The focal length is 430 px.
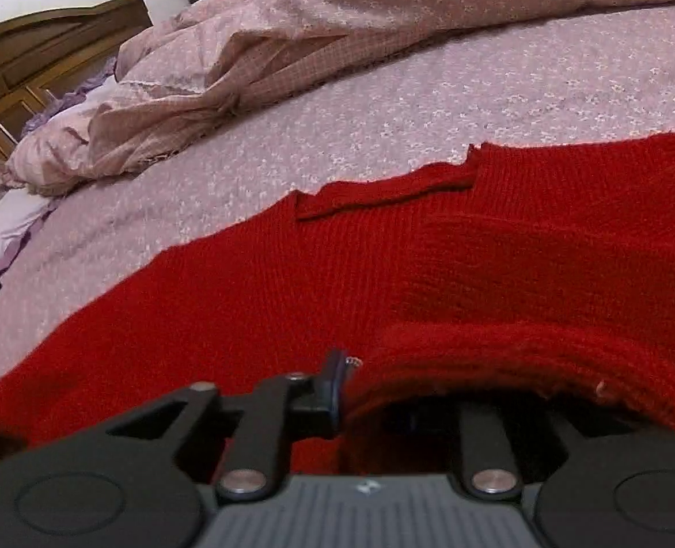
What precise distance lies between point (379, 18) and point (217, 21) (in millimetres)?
317

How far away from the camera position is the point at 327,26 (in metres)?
0.51

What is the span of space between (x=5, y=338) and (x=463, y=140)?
1.773 ft

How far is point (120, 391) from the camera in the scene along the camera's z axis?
23.0 cm

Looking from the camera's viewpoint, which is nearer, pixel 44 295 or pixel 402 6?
pixel 44 295

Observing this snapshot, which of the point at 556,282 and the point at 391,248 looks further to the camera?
the point at 391,248

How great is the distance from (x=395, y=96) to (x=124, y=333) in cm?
35.3

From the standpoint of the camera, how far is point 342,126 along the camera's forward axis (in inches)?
16.63

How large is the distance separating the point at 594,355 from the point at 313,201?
0.25 meters

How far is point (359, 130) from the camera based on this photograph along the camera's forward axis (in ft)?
1.31

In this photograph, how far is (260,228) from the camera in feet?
1.00

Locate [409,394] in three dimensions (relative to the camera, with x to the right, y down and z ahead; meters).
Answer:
(0.016, 0.027, 0.091)

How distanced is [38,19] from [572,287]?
191.9cm

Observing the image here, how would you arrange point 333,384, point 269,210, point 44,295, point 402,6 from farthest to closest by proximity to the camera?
point 402,6 > point 44,295 > point 269,210 > point 333,384

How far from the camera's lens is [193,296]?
27.1cm

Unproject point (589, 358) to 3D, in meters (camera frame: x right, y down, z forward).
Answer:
(0.051, 0.018, 0.075)

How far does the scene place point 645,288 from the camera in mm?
112

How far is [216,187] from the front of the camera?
44.5 centimetres

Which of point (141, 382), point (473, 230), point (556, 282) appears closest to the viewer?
point (556, 282)

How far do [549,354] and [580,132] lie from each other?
24.5 cm

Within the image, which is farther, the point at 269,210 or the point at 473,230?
the point at 269,210

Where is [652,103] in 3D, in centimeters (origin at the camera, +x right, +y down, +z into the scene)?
(23.8, -12.9, 24.3)

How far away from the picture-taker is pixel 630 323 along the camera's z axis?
0.359ft
